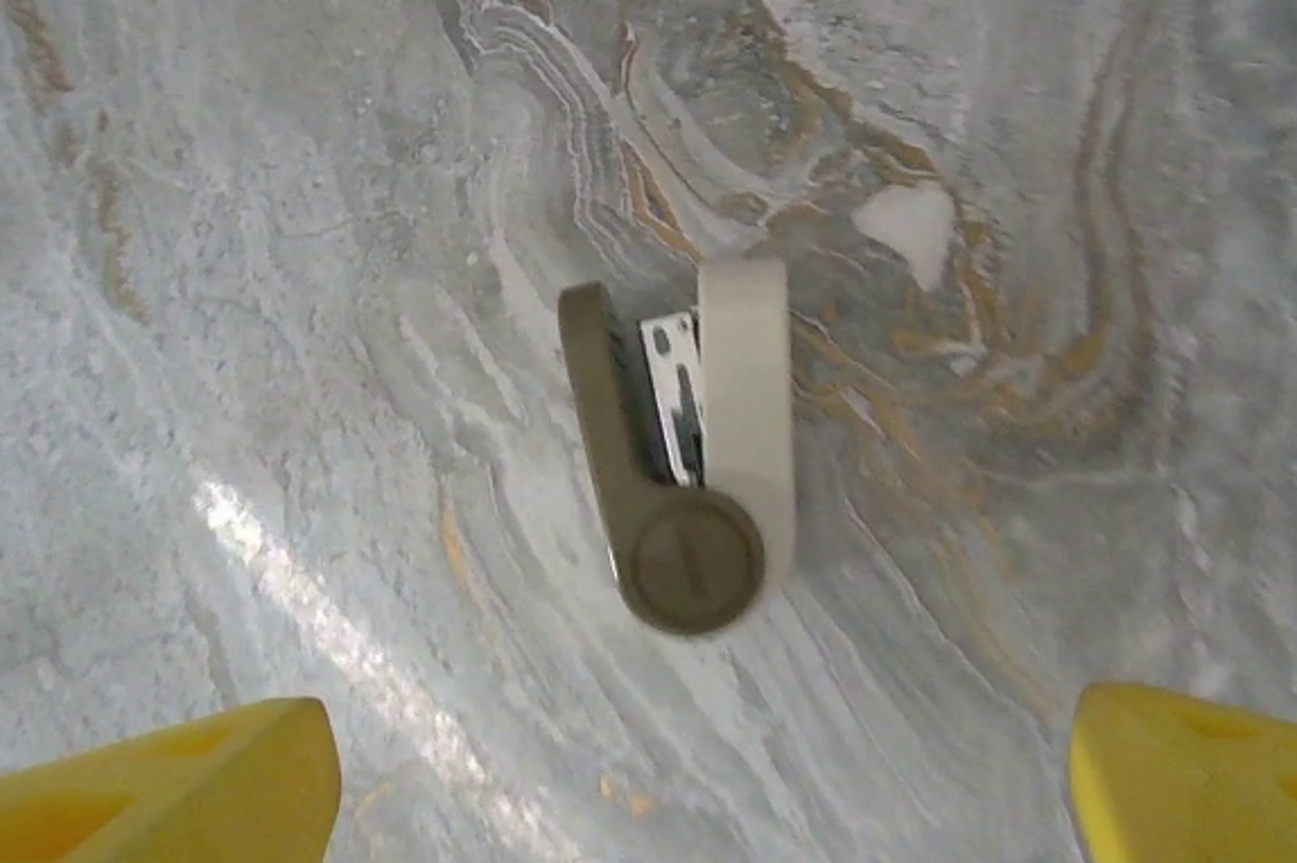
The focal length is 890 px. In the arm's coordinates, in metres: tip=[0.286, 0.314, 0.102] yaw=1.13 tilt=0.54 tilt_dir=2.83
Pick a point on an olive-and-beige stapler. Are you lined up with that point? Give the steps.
Olive-and-beige stapler: pixel (688, 448)
Spot straight below the gripper: (728, 638)
Gap right in the image ≈ -0.007 m
Gap up in the image ≈ 0.032 m
Image right, in the arm's axes = (cos(yaw), sin(yaw)) = (cos(1.13), sin(1.13)) = (0.427, 0.904)
Image up, in the arm's axes = (-sin(yaw), cos(yaw)) = (-0.904, 0.427)
Move = gap right * image right + gap up * image up = -0.007 * (0.427, 0.904) + 0.032 * (-0.904, 0.427) = (-0.032, 0.007) m
Target = tip + move = (0.286, 0.314) + (-0.032, 0.007) = (0.254, 0.321) m
Length of the move = sqrt((-0.032)^2 + 0.007^2) = 0.033 m
Lined up (within 0.02 m)? 0.033 >= 0.02, so no
